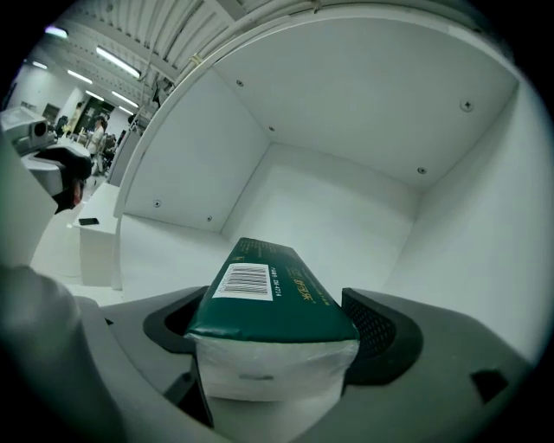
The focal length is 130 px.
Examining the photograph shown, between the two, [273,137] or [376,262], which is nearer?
[376,262]

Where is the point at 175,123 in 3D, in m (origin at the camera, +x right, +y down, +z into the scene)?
(-0.173, -0.175, 0.160)

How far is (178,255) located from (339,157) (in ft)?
1.186

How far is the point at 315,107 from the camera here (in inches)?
6.38

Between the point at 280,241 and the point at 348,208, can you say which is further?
the point at 280,241

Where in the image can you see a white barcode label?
[248, 282]

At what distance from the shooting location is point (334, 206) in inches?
9.47

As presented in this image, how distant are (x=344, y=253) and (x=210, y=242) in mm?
288

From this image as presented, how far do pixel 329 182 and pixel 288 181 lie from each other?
91mm

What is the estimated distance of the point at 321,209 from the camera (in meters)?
0.251

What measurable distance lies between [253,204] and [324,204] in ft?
0.557

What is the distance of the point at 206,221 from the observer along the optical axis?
0.330 m

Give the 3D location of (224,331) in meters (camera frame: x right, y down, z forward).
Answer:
(-0.023, 0.050, 0.048)

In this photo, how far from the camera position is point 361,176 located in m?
0.225

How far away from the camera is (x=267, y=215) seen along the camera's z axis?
301 mm

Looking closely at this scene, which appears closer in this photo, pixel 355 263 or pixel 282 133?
pixel 355 263

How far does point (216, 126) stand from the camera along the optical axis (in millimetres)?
222

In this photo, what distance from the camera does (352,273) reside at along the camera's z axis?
0.206 m
